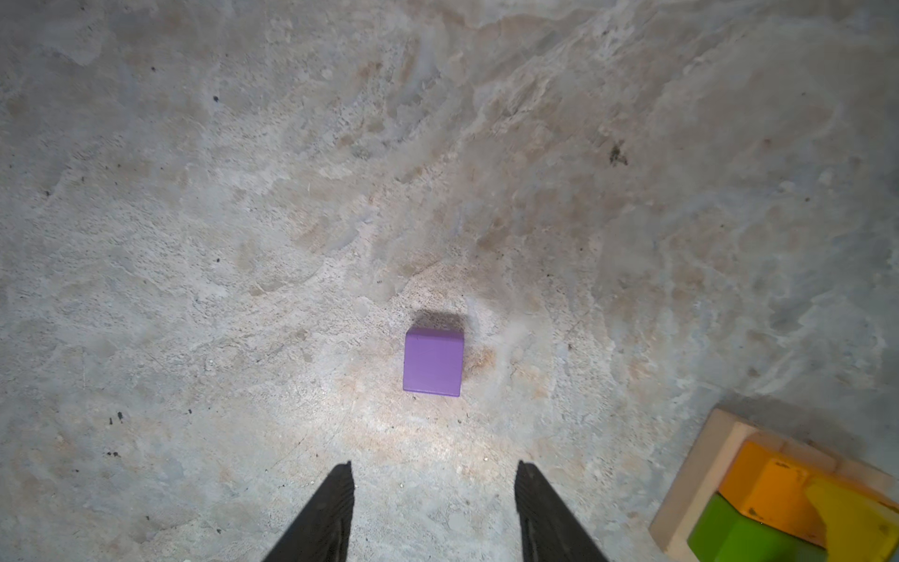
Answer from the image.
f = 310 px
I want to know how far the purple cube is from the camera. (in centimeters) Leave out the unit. 16.0
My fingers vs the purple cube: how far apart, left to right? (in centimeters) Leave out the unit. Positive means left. -0.1
